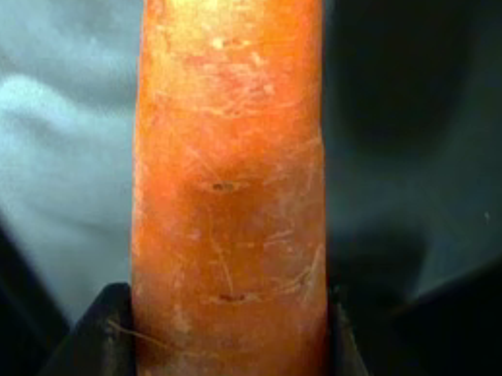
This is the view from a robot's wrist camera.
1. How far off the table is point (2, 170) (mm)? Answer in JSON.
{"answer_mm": 0}
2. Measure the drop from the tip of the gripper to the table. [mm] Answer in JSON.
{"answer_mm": 71}
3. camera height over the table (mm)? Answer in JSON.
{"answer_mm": 156}
